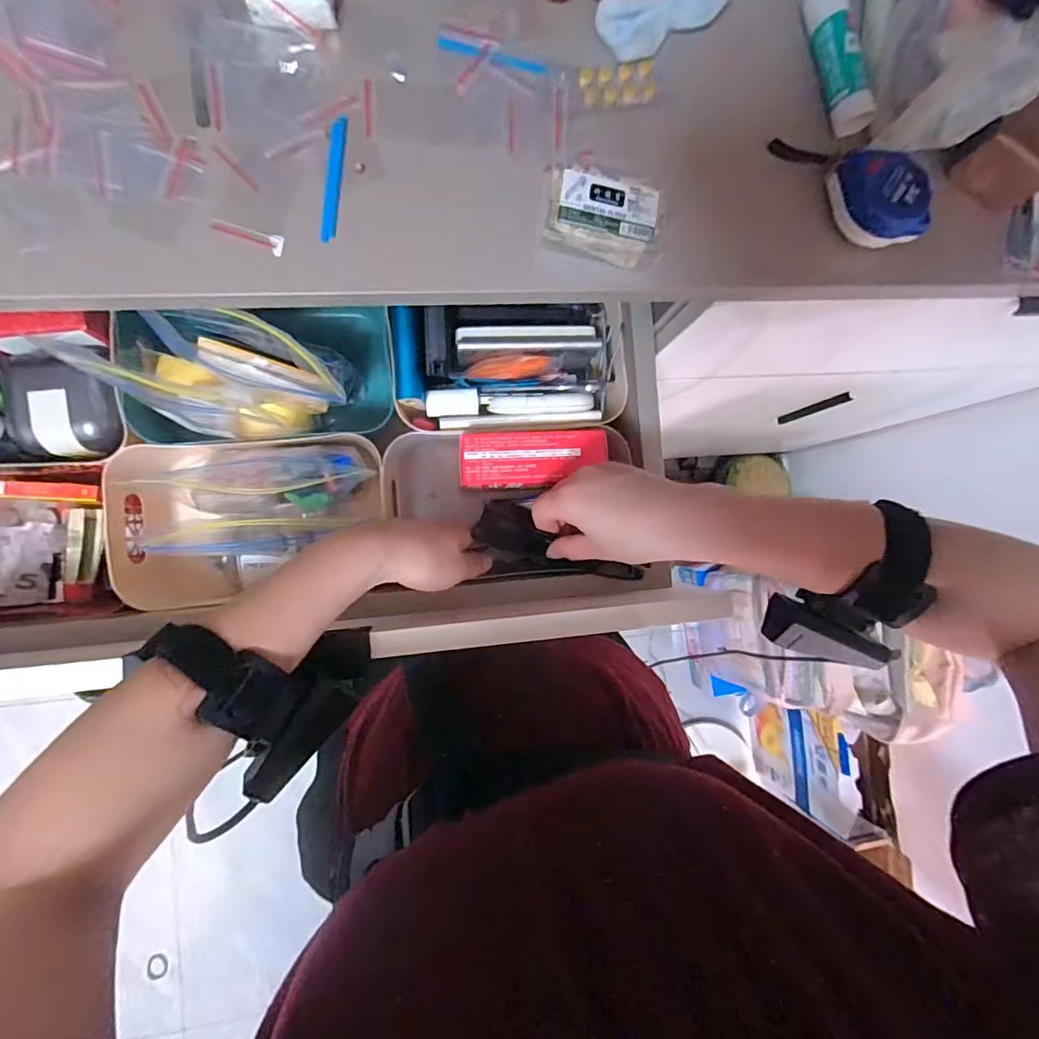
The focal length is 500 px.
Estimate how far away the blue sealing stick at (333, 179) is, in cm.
30.9
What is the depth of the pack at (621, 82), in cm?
33.6
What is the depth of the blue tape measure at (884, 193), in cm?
33.8
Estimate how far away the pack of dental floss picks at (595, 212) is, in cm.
32.3
